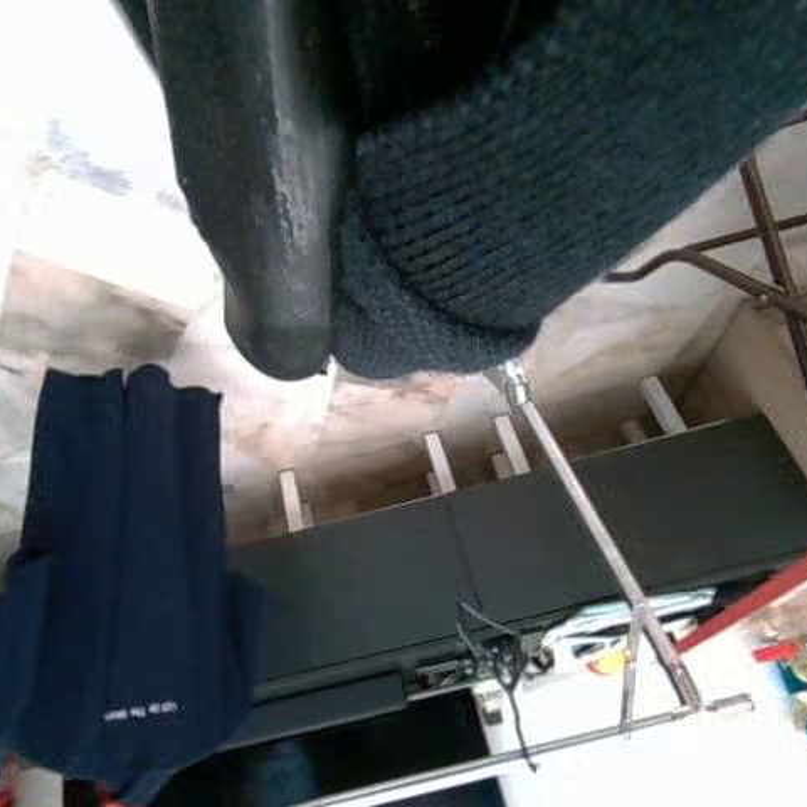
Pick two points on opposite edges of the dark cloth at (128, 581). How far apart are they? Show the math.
Physical size ≈ 37.0 cm
Edge pixels: (18, 549), (257, 619)
Size in pixels = √((257 - 18)² + (619 - 549)²) = 249 px
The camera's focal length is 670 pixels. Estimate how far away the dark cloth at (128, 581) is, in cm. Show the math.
Distance from the camera = focal length · physical size / size in pixels = 670 · 37.0 / 249 = 99.6 cm
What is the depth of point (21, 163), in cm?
88.1
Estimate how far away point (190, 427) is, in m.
1.174
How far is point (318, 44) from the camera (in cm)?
6.7
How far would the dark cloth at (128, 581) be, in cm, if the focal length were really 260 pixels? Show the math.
Distance from the camera = focal length · physical size / size in pixels = 260 · 37.0 / 249 = 38.6 cm
